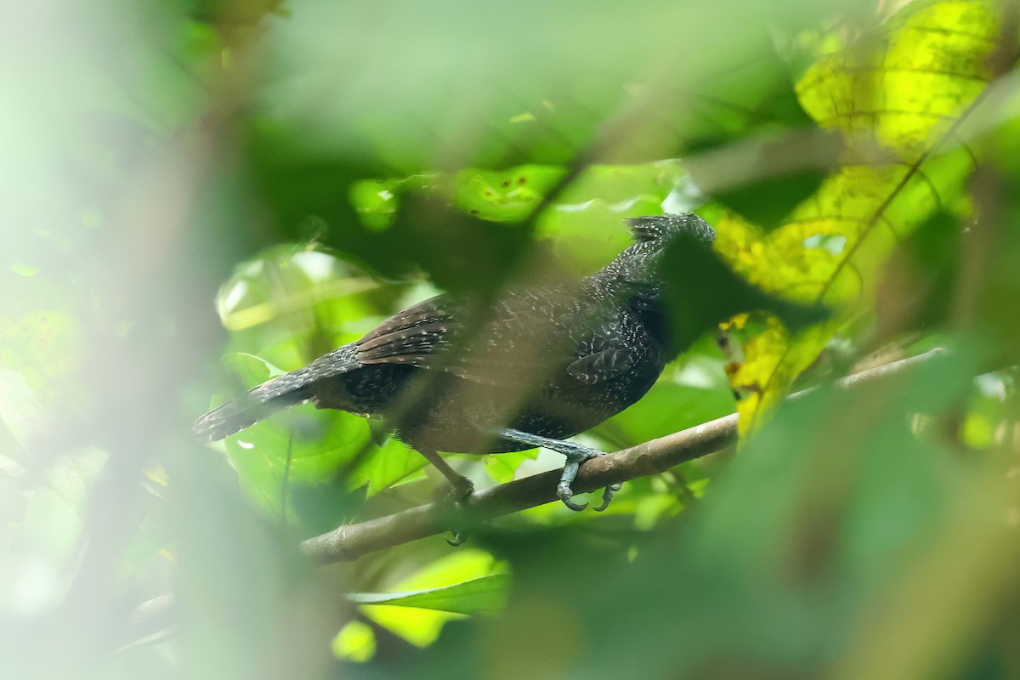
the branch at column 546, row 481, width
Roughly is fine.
0.01 metres.
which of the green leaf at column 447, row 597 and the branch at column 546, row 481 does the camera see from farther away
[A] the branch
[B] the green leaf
A
